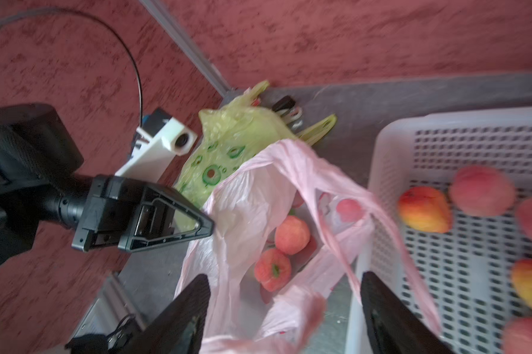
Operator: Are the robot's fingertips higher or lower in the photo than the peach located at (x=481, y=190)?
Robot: lower
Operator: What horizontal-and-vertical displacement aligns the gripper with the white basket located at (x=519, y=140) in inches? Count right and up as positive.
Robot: [11.9, 0.2]
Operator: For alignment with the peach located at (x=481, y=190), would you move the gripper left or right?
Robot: right
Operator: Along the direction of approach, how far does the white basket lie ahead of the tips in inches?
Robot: 7.4
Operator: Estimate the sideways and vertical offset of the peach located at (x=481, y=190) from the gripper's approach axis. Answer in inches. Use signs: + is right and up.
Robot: [10.0, -1.9]
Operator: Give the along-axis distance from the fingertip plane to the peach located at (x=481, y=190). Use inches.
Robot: 6.3
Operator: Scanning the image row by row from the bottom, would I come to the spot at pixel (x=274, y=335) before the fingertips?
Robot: yes
